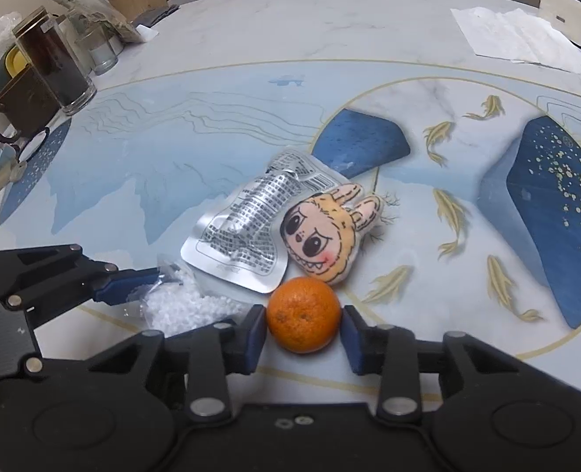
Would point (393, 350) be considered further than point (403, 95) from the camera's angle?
No

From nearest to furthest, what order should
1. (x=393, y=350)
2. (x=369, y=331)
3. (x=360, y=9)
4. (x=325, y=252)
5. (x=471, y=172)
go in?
(x=393, y=350), (x=369, y=331), (x=325, y=252), (x=471, y=172), (x=360, y=9)

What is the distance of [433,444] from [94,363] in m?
0.080

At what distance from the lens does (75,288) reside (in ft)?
0.463

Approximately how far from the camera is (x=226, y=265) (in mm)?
197

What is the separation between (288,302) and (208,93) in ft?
0.880

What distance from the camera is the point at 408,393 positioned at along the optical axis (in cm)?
6.0

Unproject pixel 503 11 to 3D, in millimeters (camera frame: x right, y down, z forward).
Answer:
(320, -346, 329)

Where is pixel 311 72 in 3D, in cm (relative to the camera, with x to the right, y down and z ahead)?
(2.0, -16.4, 29.8)

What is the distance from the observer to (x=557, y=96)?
0.741ft

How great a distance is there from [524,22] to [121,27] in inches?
25.48

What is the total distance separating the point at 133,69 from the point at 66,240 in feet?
0.992

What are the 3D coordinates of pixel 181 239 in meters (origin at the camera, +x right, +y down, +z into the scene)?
(-0.077, 0.003, 0.223)

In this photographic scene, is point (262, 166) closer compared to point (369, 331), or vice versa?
point (369, 331)

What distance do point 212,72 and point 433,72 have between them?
244 millimetres

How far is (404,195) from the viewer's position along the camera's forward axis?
20.5 cm

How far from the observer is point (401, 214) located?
19.8 cm

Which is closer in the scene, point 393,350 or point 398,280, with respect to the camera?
point 393,350

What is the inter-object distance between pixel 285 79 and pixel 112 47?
400 millimetres

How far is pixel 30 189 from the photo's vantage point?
0.324m

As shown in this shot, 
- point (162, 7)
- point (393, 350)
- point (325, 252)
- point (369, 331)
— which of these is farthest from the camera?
point (162, 7)

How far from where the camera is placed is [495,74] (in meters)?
0.254

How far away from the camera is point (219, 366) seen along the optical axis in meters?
0.073
